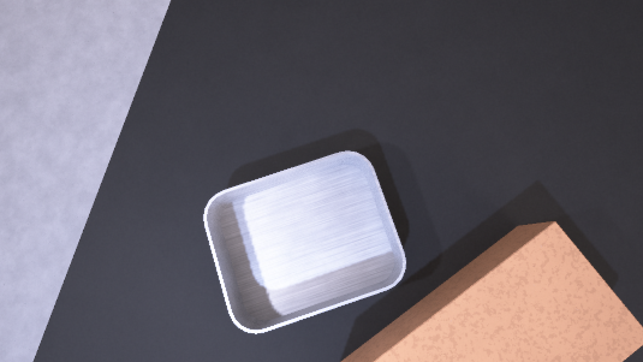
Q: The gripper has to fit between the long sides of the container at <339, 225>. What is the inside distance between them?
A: About 124 mm.
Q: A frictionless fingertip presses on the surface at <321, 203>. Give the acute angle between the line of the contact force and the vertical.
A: About 0°.
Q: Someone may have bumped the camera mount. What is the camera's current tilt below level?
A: About 81°.
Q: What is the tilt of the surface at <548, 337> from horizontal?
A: About 0°.
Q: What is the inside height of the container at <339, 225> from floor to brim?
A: About 51 mm.
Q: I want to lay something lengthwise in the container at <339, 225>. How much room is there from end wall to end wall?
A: About 156 mm.
